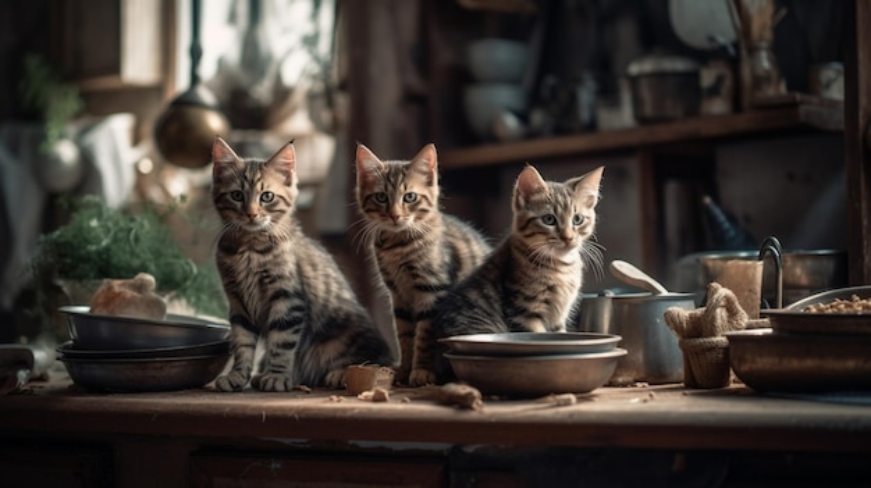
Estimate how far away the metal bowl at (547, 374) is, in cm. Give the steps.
Endpoints: (447, 359), (626, 352)
Actual size ≈ 32.2 cm
Apparent size = √((626 - 447)² + (359 - 352)²) = 179 px
Focal length ≈ 1050 px
Depth = focal length · actual size / apparent size = 1050 · 32.2 / 179 = 188.9 cm
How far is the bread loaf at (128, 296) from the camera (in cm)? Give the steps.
Endpoints: (90, 301), (166, 308)
Actual size ≈ 17.2 cm
Apparent size = √((166 - 90)² + (308 - 301)²) = 76 px
Depth = focal length · actual size / apparent size = 1050 · 17.2 / 76 = 237.6 cm
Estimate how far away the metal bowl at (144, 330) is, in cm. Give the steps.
Endpoints: (66, 323), (229, 335)
Actual size ≈ 34.5 cm
Apparent size = √((229 - 66)² + (335 - 323)²) = 163 px
Depth = focal length · actual size / apparent size = 1050 · 34.5 / 163 = 222.2 cm
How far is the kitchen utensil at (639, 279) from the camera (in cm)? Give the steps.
Endpoints: (611, 261), (667, 294)
Actual size ≈ 14.0 cm
Apparent size = √((667 - 611)² + (294 - 261)²) = 65 px
Depth = focal length · actual size / apparent size = 1050 · 14.0 / 65 = 226.2 cm
